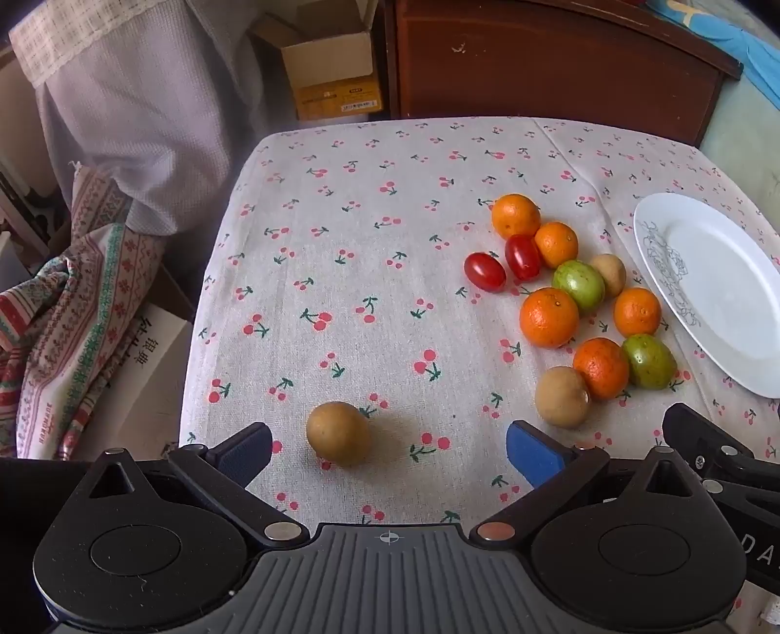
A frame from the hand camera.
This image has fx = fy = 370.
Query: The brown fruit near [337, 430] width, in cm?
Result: 2.9
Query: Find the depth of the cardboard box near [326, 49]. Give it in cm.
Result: 36.9
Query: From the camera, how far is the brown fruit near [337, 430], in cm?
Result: 14.5
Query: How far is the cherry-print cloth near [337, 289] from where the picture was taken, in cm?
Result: 21.2
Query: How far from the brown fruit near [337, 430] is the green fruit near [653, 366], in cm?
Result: 16.1
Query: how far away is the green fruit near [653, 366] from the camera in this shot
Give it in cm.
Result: 15.4
